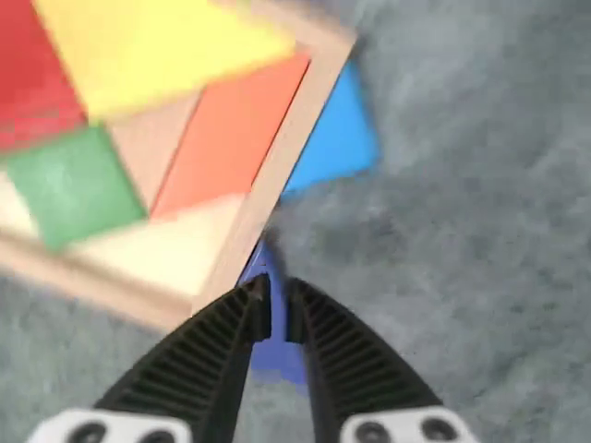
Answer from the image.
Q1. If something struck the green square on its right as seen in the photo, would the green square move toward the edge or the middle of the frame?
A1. the edge

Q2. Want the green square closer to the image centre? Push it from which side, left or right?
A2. left

